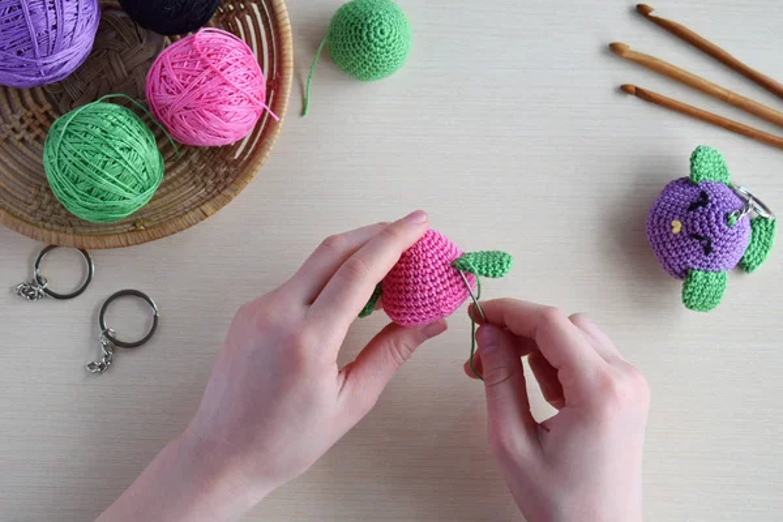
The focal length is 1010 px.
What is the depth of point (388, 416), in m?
0.524
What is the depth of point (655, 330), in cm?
53.9
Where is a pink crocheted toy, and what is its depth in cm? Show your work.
Location: (433, 281)
Edge pixels: (362, 312), (506, 253)
Span in the image = √((506 - 362)² + (312 - 253)²) = 156 px
True span ≈ 7.1 cm
Distance = focal length · true span / span in the image = 1010 · 7.1 / 156 = 46.0 cm
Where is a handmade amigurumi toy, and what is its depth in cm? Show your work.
Location: (709, 230)
Edge pixels: (707, 311), (710, 148)
Span in the image = √((710 - 707)² + (311 - 148)²) = 163 px
True span ≈ 8.3 cm
Distance = focal length · true span / span in the image = 1010 · 8.3 / 163 = 51.4 cm
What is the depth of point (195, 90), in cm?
48.4
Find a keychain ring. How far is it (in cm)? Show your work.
Location: (45, 281)
Edge pixels: (33, 274), (92, 276)
Span in the image = √((92 - 33)² + (276 - 274)²) = 59 px
True span ≈ 3.1 cm
Distance = focal length · true span / span in the image = 1010 · 3.1 / 59 = 53.1 cm
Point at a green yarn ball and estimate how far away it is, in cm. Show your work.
Location: (102, 162)
Edge pixels: (63, 116), (140, 208)
Span in the image = √((140 - 63)² + (208 - 116)²) = 120 px
True span ≈ 5.7 cm
Distance = focal length · true span / span in the image = 1010 · 5.7 / 120 = 48.0 cm
